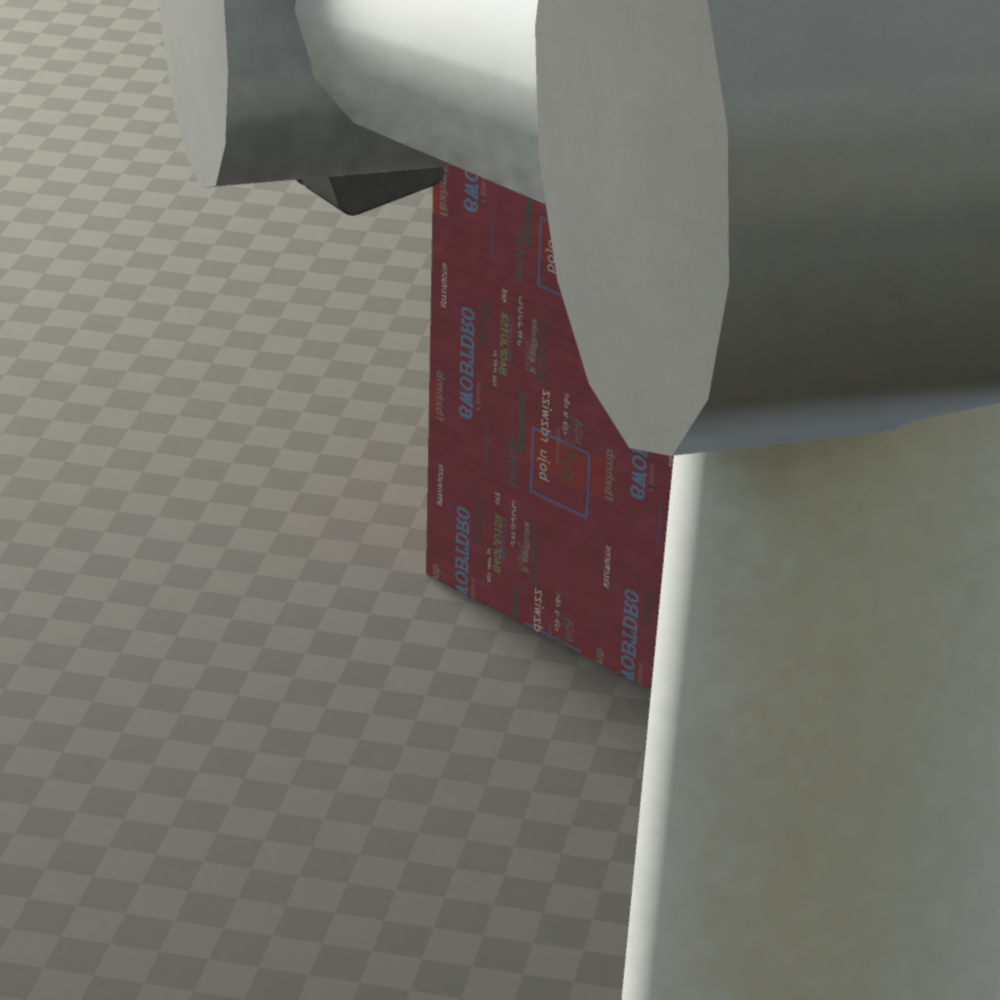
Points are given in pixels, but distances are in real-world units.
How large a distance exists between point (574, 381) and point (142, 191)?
1.388ft

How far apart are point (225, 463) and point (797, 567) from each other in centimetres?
72.9

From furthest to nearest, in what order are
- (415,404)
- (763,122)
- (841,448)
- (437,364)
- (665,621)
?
(415,404) → (437,364) → (665,621) → (841,448) → (763,122)

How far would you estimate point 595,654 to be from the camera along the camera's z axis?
3.470 ft

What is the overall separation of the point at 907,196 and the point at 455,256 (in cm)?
63.6

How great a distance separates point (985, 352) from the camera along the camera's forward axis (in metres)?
0.422

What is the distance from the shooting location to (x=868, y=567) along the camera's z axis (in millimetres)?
455

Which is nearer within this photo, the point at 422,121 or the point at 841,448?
the point at 841,448

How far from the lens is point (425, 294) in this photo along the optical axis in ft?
4.272

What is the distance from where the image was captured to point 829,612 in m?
0.461

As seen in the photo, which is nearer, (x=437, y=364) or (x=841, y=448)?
(x=841, y=448)

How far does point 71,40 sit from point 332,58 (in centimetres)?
90.9

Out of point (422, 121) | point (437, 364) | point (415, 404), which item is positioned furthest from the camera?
point (415, 404)

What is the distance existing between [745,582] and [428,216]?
3.002 ft

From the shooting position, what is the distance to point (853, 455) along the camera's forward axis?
445mm

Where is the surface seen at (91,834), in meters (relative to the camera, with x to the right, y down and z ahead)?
(-0.127, 0.104, 0.966)

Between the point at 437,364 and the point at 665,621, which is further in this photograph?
the point at 437,364

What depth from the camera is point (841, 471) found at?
0.447 meters

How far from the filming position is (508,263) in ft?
3.341

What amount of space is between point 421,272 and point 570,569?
0.987 ft

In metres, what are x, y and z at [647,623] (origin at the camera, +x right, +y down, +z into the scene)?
(0.049, 0.041, 1.034)

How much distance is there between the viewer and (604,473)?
1.022 metres

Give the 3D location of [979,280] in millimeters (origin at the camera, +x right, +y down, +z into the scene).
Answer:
(64, -29, 412)
